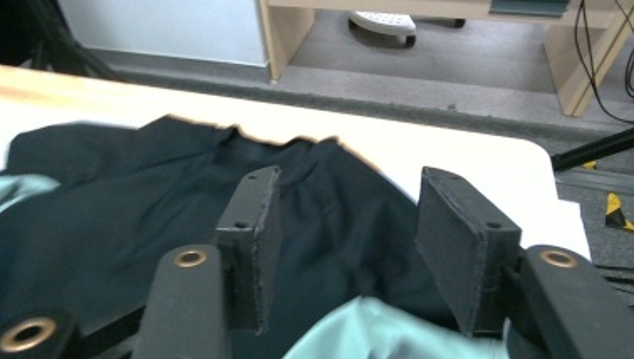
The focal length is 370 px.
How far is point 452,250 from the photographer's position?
8.2cm

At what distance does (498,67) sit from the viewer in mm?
1551

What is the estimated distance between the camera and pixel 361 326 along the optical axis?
213mm

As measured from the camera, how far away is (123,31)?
5.164 feet

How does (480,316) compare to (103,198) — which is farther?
(103,198)

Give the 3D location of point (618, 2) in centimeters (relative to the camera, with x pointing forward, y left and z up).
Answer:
(101.9, -85.9, 50.5)

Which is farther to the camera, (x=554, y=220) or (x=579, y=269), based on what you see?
(x=554, y=220)

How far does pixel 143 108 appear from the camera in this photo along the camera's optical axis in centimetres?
45.3

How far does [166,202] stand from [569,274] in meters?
0.300

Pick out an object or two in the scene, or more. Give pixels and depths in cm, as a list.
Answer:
- cloth [131,197]: 31.5 cm
- wooden desk [431,2]: 118.9 cm

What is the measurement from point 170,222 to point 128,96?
0.863 feet

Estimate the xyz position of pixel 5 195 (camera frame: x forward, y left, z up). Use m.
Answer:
(0.323, 0.277, -0.014)

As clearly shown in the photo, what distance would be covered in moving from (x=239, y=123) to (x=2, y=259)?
24.2 cm

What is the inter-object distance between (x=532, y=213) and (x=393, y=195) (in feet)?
0.362

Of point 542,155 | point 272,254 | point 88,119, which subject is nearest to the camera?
point 272,254

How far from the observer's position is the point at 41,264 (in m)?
0.268

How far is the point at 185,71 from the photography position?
1.657 m

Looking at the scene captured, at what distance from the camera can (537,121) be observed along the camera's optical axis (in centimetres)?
129.9
